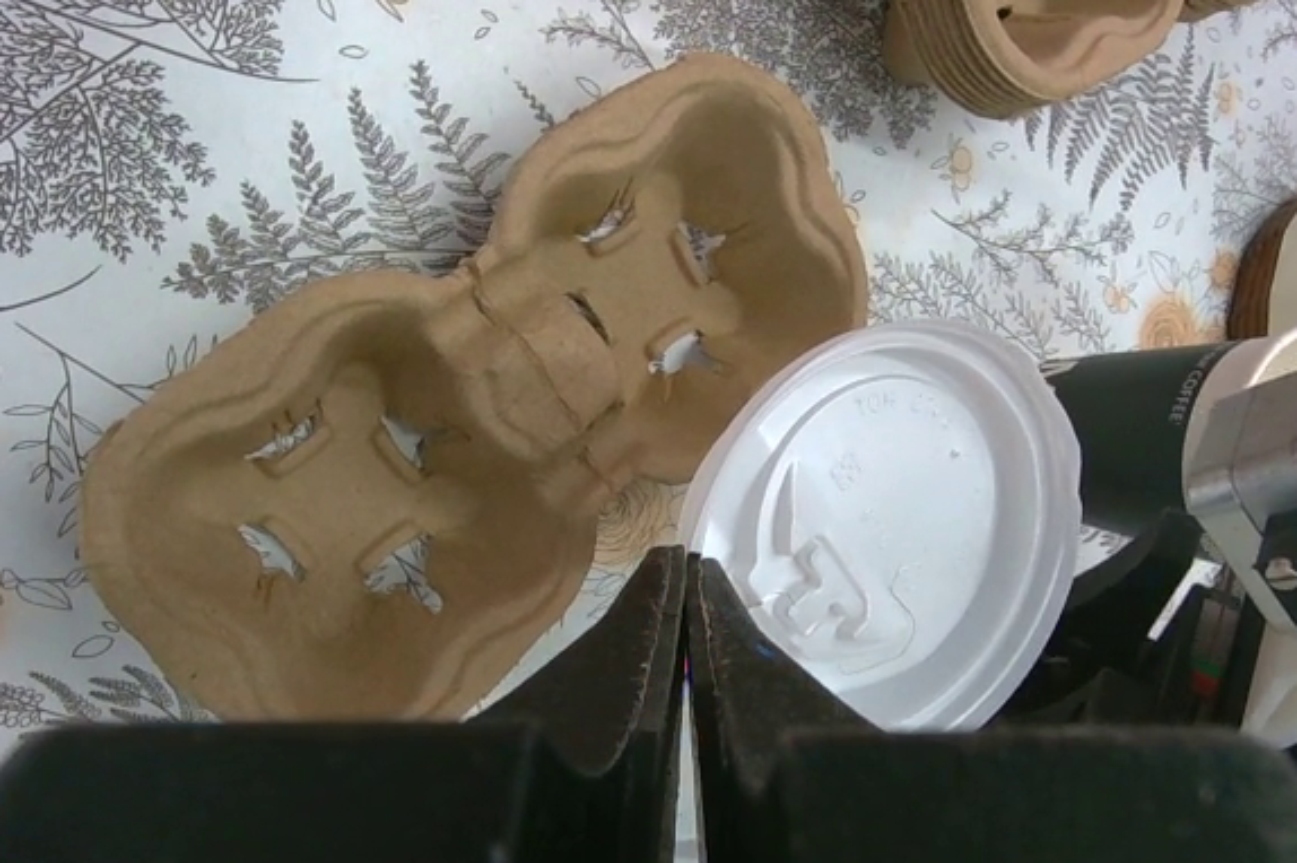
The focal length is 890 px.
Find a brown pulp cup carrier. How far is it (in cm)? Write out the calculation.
Location: (527, 358)
Opposite edges: (157, 659), (831, 180)
Apparent size = √((831 - 157)² + (659 - 180)²) = 827 px
Real size ≈ 21.1 cm
Depth = focal length × real size / apparent size = 890 × 21.1 / 827 = 22.7 cm
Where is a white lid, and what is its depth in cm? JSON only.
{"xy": [884, 504], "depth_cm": 17.7}
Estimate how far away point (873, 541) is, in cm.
17.8
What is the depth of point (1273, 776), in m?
0.03
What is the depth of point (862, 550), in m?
0.18
